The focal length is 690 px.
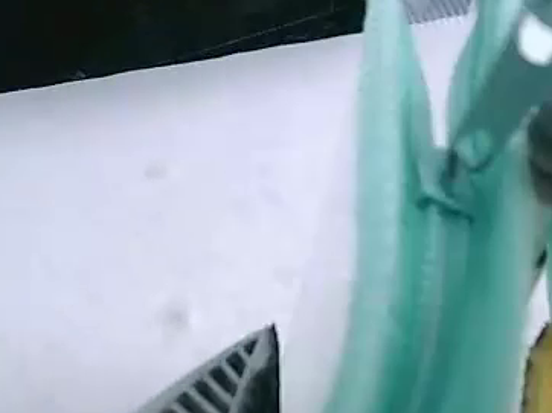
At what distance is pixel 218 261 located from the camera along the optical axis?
358 mm

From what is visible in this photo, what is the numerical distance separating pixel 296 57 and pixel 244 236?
0.196 meters

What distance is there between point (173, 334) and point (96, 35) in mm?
429

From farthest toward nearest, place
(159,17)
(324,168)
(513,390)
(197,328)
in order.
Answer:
(159,17) → (324,168) → (197,328) → (513,390)

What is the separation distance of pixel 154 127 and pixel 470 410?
355 millimetres

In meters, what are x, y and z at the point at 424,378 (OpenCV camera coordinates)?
(0.028, 0.032, 0.128)

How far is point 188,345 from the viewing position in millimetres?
317

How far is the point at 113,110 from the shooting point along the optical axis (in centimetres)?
46.6

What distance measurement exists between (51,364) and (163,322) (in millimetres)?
51

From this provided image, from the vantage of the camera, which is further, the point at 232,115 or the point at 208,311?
the point at 232,115

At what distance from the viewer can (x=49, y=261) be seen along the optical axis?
1.183ft

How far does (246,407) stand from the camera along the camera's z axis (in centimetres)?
11.3

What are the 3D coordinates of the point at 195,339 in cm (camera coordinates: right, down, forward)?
(-3.7, 6.1, 31.9)

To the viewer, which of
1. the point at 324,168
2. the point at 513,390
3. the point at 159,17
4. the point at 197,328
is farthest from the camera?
the point at 159,17

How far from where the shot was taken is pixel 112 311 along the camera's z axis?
1.095 ft

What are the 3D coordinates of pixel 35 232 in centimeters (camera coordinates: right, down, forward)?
(-12.7, 1.4, 37.7)

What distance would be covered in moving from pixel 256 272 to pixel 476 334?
0.228 meters

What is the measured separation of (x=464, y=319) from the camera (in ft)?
0.422

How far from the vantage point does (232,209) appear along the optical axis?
1.271ft

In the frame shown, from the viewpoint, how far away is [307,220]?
37.9cm

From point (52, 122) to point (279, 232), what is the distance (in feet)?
0.594

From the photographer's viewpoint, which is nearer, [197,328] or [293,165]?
[197,328]
